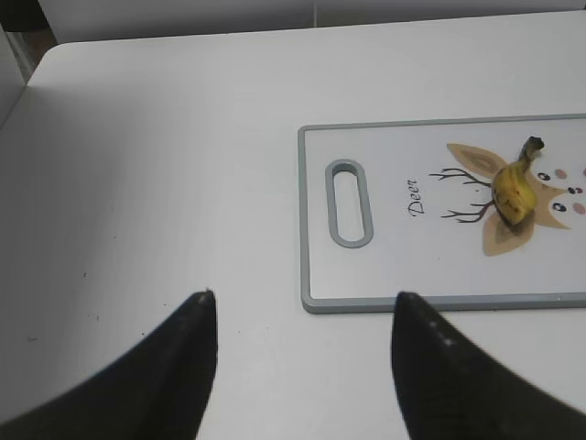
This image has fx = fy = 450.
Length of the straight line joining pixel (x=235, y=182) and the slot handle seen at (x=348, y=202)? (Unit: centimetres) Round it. Pixel (x=235, y=182) and the slot handle seen at (x=348, y=202) are 12 cm apart.
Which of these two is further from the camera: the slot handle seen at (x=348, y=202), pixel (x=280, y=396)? Looking at the slot handle seen at (x=348, y=202) and pixel (x=280, y=396), the one further back is the slot handle seen at (x=348, y=202).
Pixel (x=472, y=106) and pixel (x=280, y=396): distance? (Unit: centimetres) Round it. distance from pixel (x=472, y=106) to pixel (x=280, y=396) is roughly 39 cm
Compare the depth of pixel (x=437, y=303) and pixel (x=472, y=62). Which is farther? Ranking pixel (x=437, y=303) and pixel (x=472, y=62) by depth, the farther comes out as pixel (x=472, y=62).
